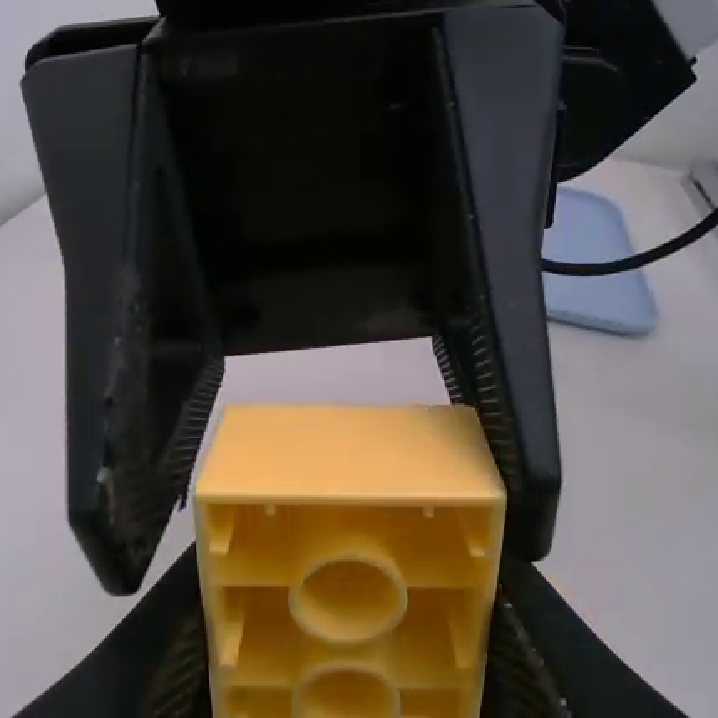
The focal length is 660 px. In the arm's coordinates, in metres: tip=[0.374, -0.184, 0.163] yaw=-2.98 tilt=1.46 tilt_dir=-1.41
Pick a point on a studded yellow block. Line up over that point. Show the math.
Studded yellow block: at (350, 521)
Going straight down, the gripper lands at: (347, 559)
Gap right in the image ≈ -0.001 m
Gap up in the image ≈ -0.014 m, after correcting for the viewing angle (in raw pixels, the point is above the landing spot)
Image right, in the arm's axes = (cos(yaw), sin(yaw)) = (cos(-2.98), sin(-2.98)) = (-0.987, -0.161)
Image up, in the arm's axes = (-sin(yaw), cos(yaw)) = (0.161, -0.987)
Move = gap right × image right + gap up × image up = -0.001 × (-0.987, -0.161) + (-0.014) × (0.161, -0.987) = (-0.001, 0.014) m
Target = tip + move = (0.374, -0.184) + (-0.001, 0.014) = (0.373, -0.170) m
Length of the move = √((-0.001)² + 0.014²) = 0.014 m
Lined up to begin with (within 0.02 m)? 0.014 < 0.02, so yes
